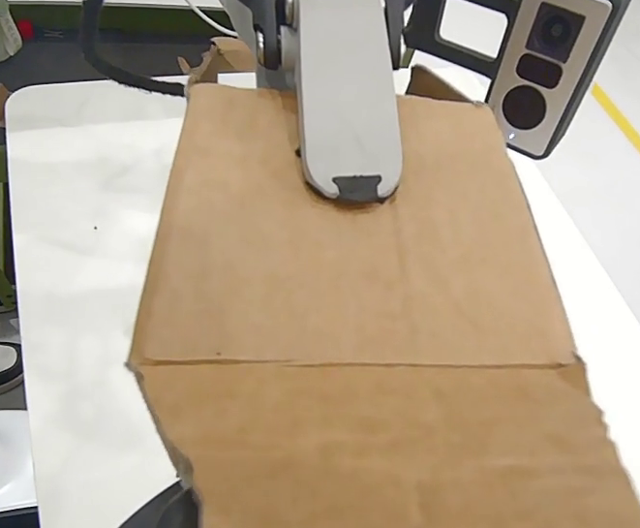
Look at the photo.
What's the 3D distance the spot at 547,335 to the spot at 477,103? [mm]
73 mm
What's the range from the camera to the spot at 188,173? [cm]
10.3 cm
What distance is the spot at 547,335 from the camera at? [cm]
8.3 cm
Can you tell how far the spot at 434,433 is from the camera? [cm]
7.0 cm
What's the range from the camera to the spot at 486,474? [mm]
65 mm
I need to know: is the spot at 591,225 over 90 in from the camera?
no
